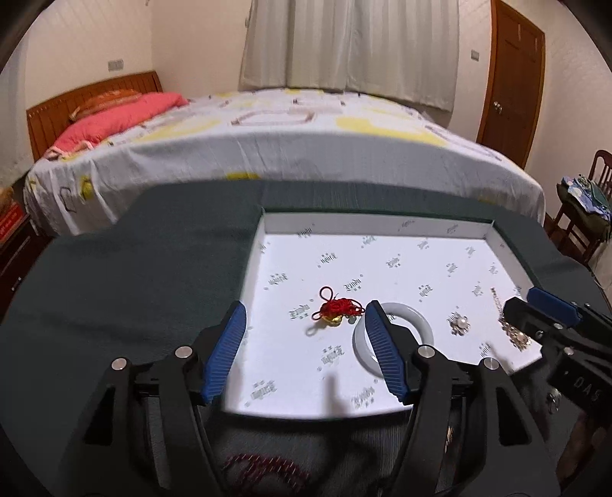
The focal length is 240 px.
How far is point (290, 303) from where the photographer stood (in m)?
0.205

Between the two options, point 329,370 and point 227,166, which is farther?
point 227,166

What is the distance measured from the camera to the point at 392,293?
215 millimetres

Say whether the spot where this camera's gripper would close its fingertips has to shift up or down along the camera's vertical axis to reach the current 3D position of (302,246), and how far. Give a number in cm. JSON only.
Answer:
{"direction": "up", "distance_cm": 3.6}

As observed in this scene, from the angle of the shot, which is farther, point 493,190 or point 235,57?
point 235,57

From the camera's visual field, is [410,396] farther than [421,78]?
No

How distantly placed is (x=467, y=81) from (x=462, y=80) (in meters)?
0.064

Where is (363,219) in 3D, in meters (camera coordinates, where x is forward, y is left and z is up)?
(0.268, -0.066, 0.032)

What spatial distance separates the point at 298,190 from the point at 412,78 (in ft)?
5.391

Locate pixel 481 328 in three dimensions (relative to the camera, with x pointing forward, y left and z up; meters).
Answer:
(0.177, -0.174, -0.080)

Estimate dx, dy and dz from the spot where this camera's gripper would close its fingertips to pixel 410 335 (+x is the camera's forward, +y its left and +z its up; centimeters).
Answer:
(-4.6, -4.3, -0.1)

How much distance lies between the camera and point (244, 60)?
51.90 inches

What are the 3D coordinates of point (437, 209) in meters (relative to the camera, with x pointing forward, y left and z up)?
(0.370, -0.232, 0.067)

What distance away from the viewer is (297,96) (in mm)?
1097

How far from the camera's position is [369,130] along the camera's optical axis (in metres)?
0.442

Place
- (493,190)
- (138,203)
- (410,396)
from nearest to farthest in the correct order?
1. (410,396)
2. (138,203)
3. (493,190)

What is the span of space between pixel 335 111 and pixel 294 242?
58.0 centimetres

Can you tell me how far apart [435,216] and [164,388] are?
1.020ft

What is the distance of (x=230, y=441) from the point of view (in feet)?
0.371

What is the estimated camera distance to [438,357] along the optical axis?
6.9 centimetres

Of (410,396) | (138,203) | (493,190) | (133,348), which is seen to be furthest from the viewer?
(493,190)

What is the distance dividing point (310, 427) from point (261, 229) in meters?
0.203

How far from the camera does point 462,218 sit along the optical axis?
26.7cm

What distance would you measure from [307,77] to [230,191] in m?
1.493

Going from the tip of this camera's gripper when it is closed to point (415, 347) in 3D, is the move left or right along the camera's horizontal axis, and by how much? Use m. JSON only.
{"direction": "right", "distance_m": 0.042}

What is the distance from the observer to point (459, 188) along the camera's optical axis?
43.3 cm

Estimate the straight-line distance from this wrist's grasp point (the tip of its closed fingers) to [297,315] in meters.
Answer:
0.069
